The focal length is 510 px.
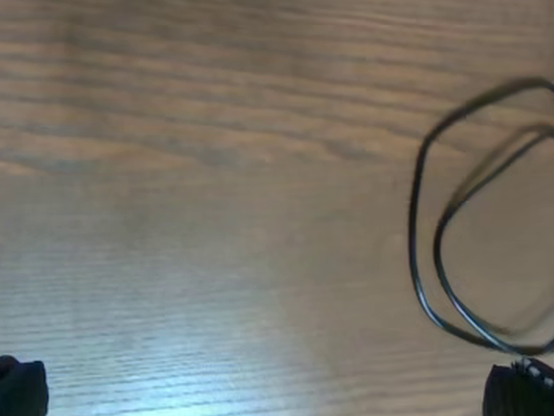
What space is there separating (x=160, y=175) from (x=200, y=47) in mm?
77

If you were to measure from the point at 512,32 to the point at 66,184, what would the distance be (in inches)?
12.30

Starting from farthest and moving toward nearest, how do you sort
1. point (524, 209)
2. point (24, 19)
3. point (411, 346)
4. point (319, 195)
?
point (524, 209)
point (411, 346)
point (319, 195)
point (24, 19)

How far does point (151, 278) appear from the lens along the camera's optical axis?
29.0 centimetres

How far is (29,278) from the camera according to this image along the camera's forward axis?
0.270 m

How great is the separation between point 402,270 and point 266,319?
98mm

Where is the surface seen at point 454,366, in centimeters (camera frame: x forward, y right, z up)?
(35.6, 12.3, -11.0)

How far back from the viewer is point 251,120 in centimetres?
30.4

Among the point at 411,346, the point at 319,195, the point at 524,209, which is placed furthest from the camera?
the point at 524,209

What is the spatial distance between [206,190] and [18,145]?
4.07 inches

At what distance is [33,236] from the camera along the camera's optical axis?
0.270 metres

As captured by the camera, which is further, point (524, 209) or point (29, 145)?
point (524, 209)

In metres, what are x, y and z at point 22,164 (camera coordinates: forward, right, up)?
(0.267, -0.135, 0.023)

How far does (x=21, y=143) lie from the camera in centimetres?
26.7

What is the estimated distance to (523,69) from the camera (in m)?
0.363

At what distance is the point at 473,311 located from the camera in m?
0.359

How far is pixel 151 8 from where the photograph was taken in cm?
28.4

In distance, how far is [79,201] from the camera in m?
0.277

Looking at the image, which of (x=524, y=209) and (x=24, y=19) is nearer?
(x=24, y=19)

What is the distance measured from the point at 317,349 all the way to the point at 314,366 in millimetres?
11

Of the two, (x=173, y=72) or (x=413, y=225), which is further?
(x=413, y=225)

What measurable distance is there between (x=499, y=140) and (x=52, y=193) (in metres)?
0.293

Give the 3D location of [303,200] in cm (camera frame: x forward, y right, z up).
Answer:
(31.7, 1.6, 0.5)
